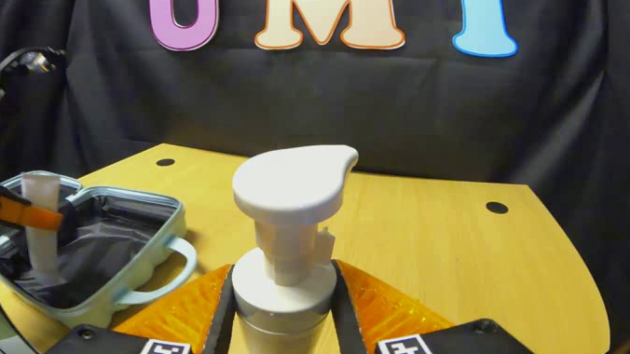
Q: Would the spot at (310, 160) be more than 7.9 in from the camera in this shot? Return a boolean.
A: False
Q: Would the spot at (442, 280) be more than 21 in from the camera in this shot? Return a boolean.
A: False
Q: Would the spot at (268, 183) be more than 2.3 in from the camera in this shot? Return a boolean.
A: True
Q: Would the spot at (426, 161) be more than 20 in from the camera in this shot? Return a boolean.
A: True
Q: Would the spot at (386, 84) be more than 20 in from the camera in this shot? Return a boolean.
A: True
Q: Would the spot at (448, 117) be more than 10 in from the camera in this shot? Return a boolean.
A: True
